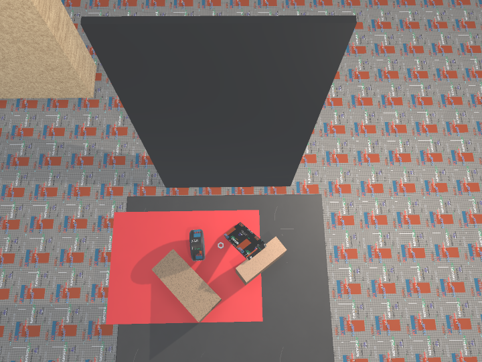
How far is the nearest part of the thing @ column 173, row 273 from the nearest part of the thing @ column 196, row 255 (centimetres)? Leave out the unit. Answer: 1.8
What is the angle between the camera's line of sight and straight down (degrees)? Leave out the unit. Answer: 18
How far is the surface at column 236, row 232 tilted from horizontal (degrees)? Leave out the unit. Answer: 47
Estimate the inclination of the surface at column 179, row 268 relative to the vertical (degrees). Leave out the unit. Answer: 71
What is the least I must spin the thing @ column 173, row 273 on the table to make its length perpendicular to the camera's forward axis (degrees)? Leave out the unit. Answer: 45
